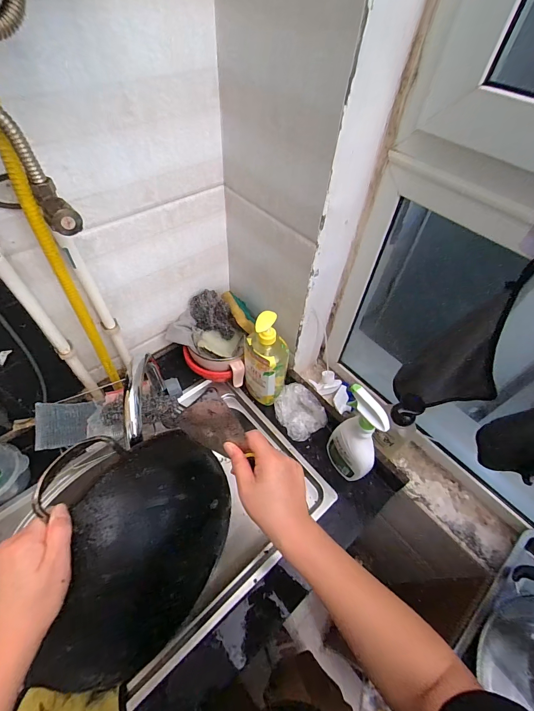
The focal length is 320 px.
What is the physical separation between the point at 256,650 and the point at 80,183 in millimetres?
782

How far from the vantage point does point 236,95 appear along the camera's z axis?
501mm

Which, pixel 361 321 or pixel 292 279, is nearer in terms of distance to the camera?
pixel 292 279

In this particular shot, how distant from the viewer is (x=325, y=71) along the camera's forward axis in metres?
0.375

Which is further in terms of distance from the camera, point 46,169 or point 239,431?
point 46,169

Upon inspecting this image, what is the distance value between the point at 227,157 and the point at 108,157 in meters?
0.208

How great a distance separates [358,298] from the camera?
0.667 metres

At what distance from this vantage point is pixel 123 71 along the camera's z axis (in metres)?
0.423

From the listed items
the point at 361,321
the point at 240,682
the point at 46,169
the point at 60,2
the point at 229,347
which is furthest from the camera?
the point at 361,321

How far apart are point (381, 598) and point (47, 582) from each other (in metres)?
0.308

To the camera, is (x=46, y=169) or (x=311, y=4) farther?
(x=46, y=169)

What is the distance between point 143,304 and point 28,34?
1.388ft

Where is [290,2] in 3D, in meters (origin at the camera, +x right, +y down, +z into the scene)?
(0.026, -0.401, 0.366)

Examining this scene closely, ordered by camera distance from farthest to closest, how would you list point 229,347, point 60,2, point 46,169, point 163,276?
point 229,347, point 163,276, point 46,169, point 60,2

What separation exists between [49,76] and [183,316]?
0.470m

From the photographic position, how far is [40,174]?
0.360 meters

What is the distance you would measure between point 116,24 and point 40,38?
0.090 meters

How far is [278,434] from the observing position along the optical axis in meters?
0.743

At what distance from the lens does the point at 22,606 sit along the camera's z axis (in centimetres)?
26.7

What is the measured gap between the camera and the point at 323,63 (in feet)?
1.223

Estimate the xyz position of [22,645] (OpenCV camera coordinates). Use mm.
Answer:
(-199, 236, 261)

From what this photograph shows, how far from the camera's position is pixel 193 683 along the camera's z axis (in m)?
0.509

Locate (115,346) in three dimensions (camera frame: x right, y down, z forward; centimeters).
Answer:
(-32.3, -2.0, 68.6)
